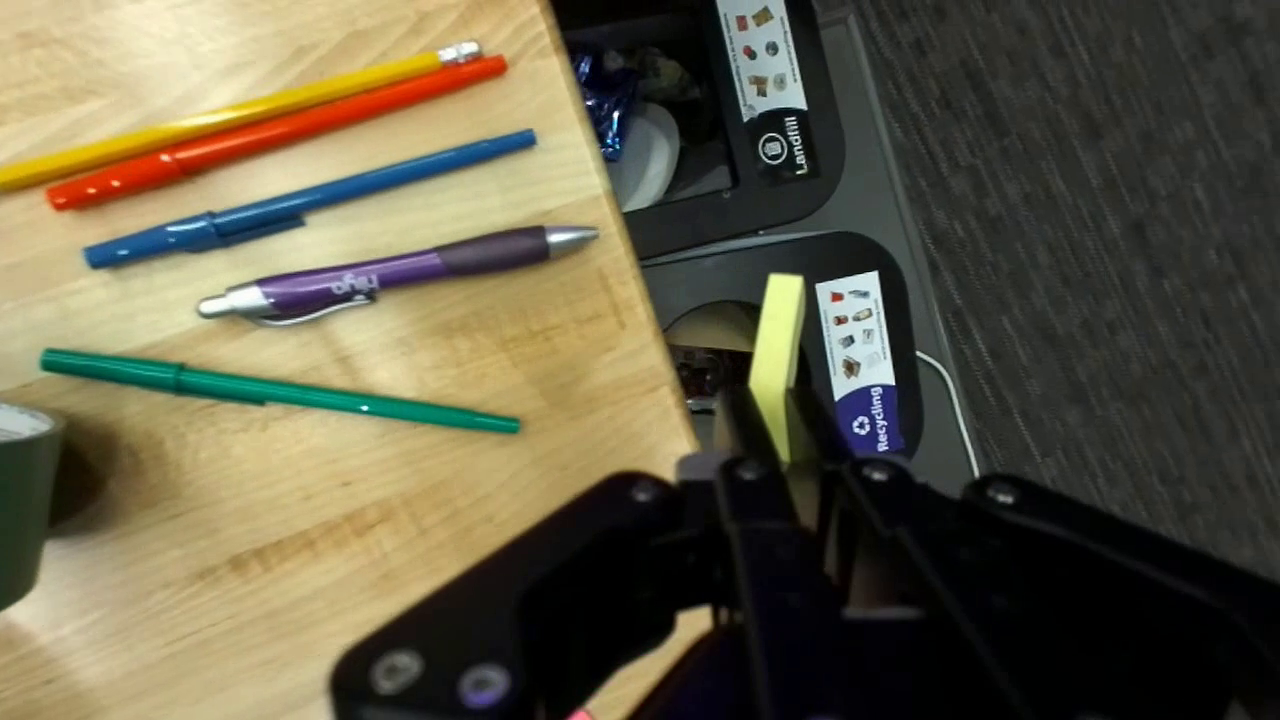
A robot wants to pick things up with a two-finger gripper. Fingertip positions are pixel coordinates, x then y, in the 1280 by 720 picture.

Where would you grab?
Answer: [[296, 436], [310, 351]]

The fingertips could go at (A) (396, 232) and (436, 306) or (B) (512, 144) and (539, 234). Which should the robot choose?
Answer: A

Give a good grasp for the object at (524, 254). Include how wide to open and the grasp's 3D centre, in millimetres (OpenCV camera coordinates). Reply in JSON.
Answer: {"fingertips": [[396, 223], [423, 315]], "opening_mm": 34, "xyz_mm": [-83, -33, 263]}

